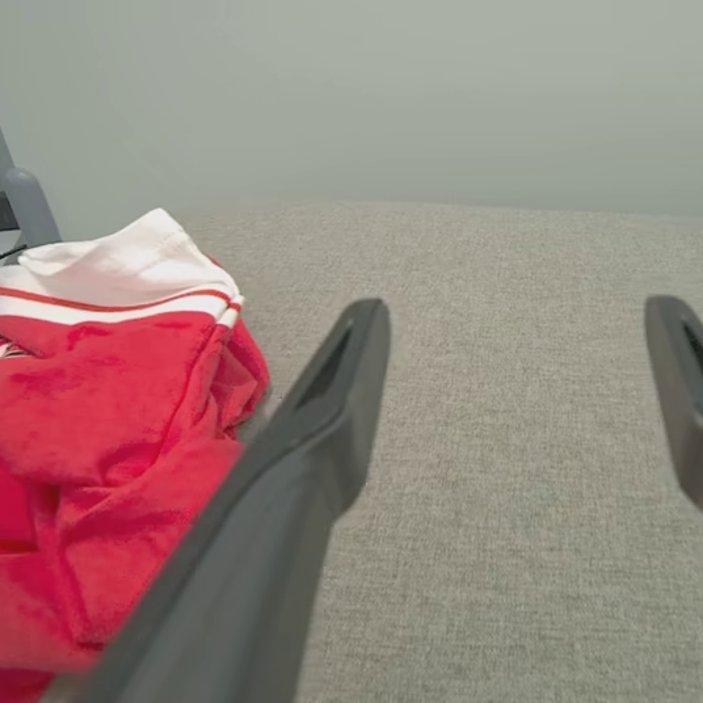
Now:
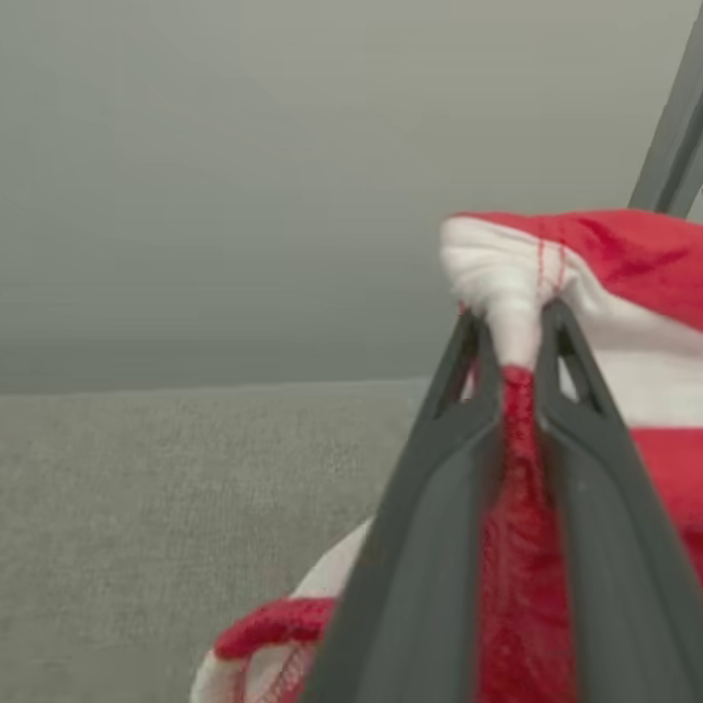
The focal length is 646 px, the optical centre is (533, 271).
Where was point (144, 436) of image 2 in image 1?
[637, 217]
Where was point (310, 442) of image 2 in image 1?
out of view
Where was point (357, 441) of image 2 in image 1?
out of view
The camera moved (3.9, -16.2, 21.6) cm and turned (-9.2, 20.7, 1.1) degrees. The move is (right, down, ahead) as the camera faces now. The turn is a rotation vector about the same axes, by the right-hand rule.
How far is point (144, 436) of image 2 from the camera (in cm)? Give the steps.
Match in image 1: (637, 217)
Lens distortion: small
Without the rotation = (637, 217) rotated by (9.2, -20.7, -1.1) degrees = (398, 108)
Disparity in y = 108 - 436 = -328 px
Pixels from centre = 108 - 271 = -163 px
Depth = (focal length * move down - pixels from centre * move ahead) / disparity = (646 * (-16.2) - (-163) * 21.6) / (-328) = (-10465.2 - (-3520.8)) / (-328) = -6944.4 / (-328) = 21.2 cm
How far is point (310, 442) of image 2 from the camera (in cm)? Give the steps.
Match in image 1: out of view, so can't triangulate
Depth by eye ≈ 22.2 cm
